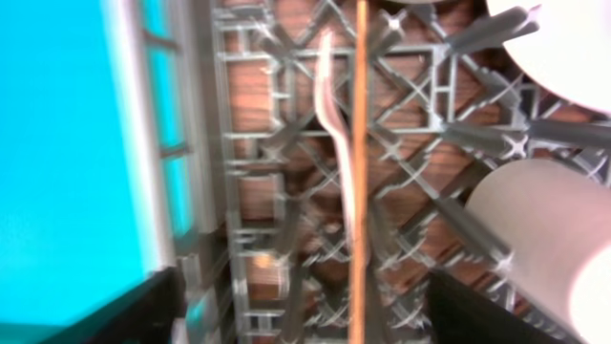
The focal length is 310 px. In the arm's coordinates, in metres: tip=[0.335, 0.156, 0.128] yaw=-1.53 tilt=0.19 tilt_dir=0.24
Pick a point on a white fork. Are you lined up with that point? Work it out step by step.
White fork: at (333, 124)
Spot straight below the gripper: (310, 175)
Gap right in the image ≈ 0.014 m
Gap up in the image ≈ 0.039 m
Image right, in the arm's axes = (cos(yaw), sin(yaw)) = (cos(-1.53), sin(-1.53)) = (0.041, -0.999)
Image up, in the arm's axes = (-sin(yaw), cos(yaw)) = (0.999, 0.041)
Move = gap right · image right + gap up · image up = 0.014 · (0.041, -0.999) + 0.039 · (0.999, 0.041) = (0.040, -0.012) m
Goal = tip + move = (0.335, 0.156) + (0.040, -0.012) = (0.375, 0.144) m
Distance to move = √(0.040² + (-0.012)²) = 0.042 m
Lined up (within 0.02 m)? 0.042 ≥ 0.02, so no
